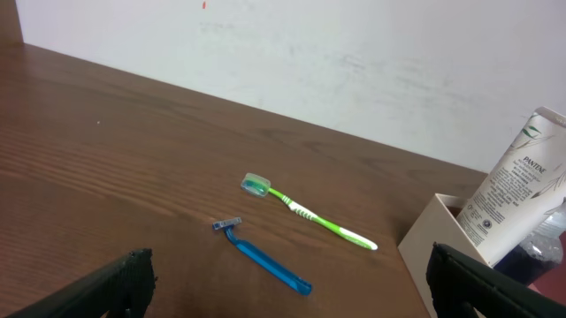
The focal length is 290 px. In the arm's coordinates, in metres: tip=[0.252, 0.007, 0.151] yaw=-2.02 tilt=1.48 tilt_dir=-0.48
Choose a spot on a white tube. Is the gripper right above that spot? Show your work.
White tube: at (522, 191)
Where the gripper would land: below the image
Offset right in the image ≈ 0.209 m
Offset up in the image ≈ 0.124 m
Image right, in the arm's axes = (cos(yaw), sin(yaw)) = (cos(-2.02), sin(-2.02)) = (-0.434, -0.901)
Image up, in the arm's axes = (-sin(yaw), cos(yaw)) = (0.901, -0.434)
Move = offset right × image right + offset up × image up = 0.209 × (-0.434, -0.901) + 0.124 × (0.901, -0.434) = (0.021, -0.242) m
Goal = tip + move = (0.252, 0.007) + (0.021, -0.242) = (0.273, -0.235) m
Distance to move = √(0.021² + (-0.242)²) = 0.243 m
Lined up (within 0.02 m)? 0.243 ≥ 0.02, so no
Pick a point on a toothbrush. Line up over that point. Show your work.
Toothbrush: at (256, 185)
Where the gripper would land: below the image
Offset right in the image ≈ 0.007 m
Offset up in the image ≈ 0.239 m
Image right, in the arm's axes = (cos(yaw), sin(yaw)) = (cos(-2.02), sin(-2.02)) = (-0.434, -0.901)
Image up, in the arm's axes = (-sin(yaw), cos(yaw)) = (0.901, -0.434)
Move = offset right × image right + offset up × image up = 0.007 × (-0.434, -0.901) + 0.239 × (0.901, -0.434) = (0.212, -0.110) m
Goal = tip + move = (0.252, 0.007) + (0.212, -0.110) = (0.464, -0.103) m
Distance to move = √(0.212² + (-0.110)²) = 0.239 m
Lined up to begin with (within 0.02 m)? 0.239 ≥ 0.02, so no
